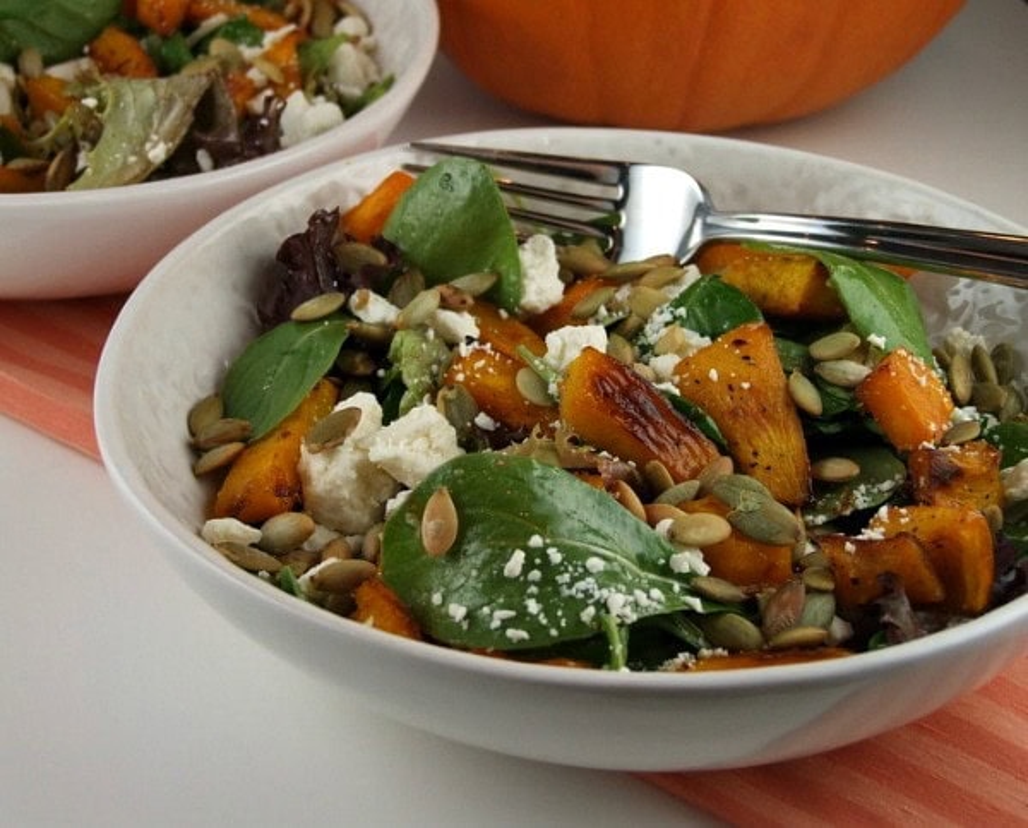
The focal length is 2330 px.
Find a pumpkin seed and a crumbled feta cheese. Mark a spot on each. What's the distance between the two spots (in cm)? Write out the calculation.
Pumpkin seed: pixel (439, 523), depth: about 39.2 cm
Crumbled feta cheese: pixel (348, 475), depth: about 42.7 cm
Offset in the image plane: about 1.9 cm
Depth offset = 42.7 - 39.2 = 3.5 cm
Total distance = sqrt(offset in the image plane^2 + depth offset^2) = sqrt(1.9^2 + 3.5^2) = 4.0 cm
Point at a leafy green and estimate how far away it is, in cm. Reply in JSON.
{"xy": [526, 559], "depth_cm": 38.6}
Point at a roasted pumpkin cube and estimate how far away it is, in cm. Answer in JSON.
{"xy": [751, 407], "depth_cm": 43.3}
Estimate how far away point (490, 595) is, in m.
0.386
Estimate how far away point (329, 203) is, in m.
0.503
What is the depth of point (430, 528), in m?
0.392
